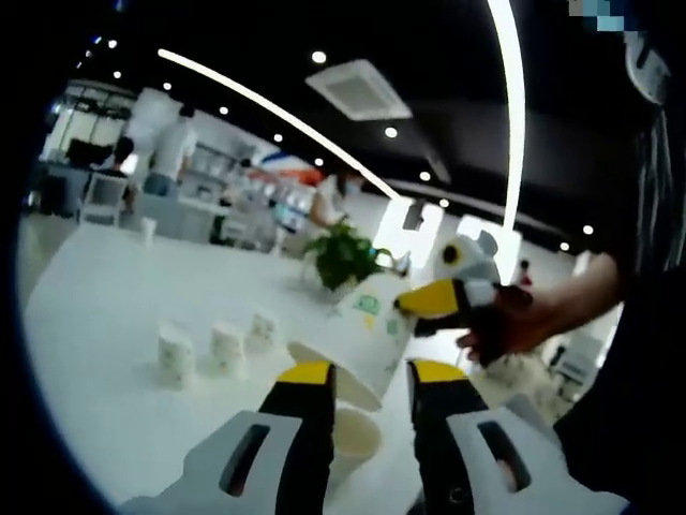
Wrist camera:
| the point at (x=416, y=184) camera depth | 491.7 cm |
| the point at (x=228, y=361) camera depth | 29.2 cm |
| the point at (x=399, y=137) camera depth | 337.9 cm |
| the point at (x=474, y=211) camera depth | 502.9 cm |
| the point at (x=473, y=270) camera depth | 23.3 cm |
